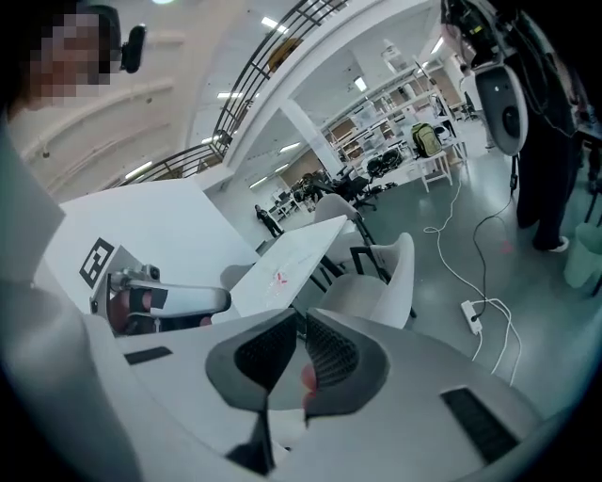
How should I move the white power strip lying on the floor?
Unplug its cables first, then lift it by its casing rather than pulling on the cords.
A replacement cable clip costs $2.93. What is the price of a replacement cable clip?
$2.93
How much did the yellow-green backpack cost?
Can't tell from the photo.
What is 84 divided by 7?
12
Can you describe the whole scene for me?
This is a wide, fisheye view of a bright indoor workspace with a grey-green floor and a railed upper level. A gripper's jaws fill the bottom of the view, with a white table and pale chairs just beyond them. Shelves, a backpack and cables on the floor can be seen further back, and someone in dark trousers stands on the right.
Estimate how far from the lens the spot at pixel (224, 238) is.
I'd estimate 1.81 metres.
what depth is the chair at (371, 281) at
Around 0.69 metres.
